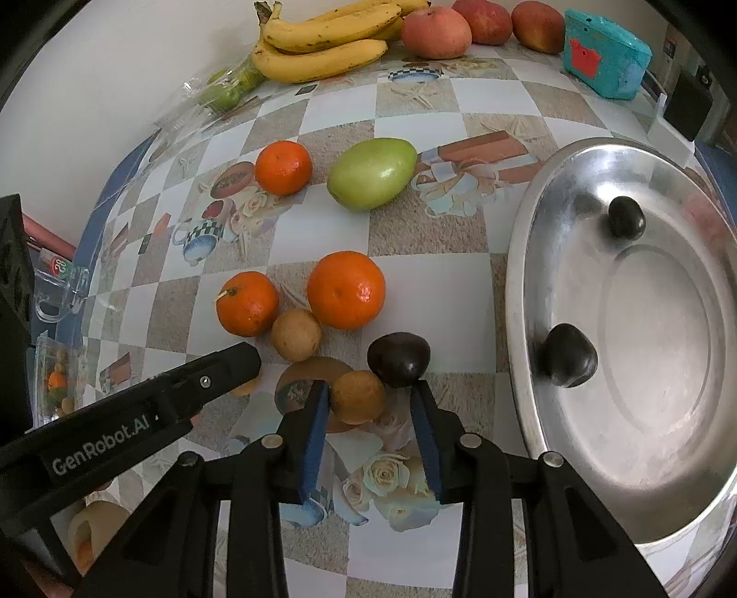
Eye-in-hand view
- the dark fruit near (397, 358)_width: 3cm
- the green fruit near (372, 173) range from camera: 13cm
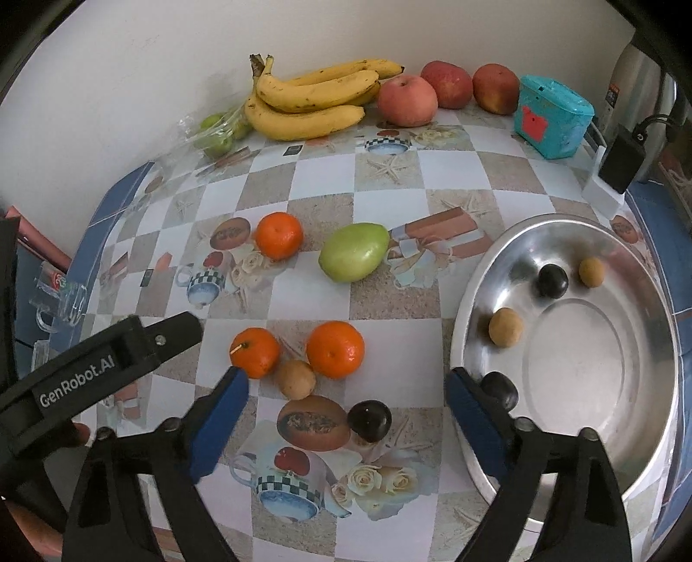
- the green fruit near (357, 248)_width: 5cm
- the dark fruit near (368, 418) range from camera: 14cm
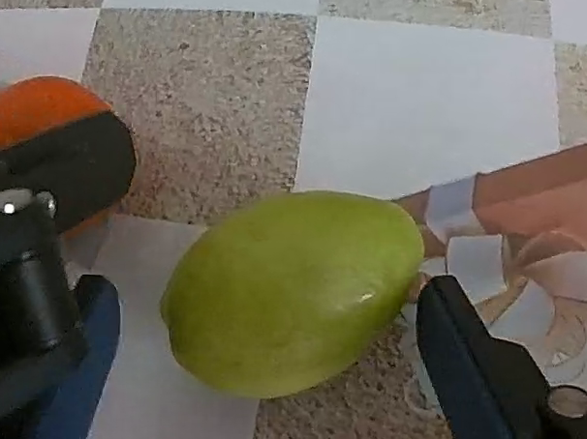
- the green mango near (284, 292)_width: 4cm
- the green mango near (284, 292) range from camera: 11cm
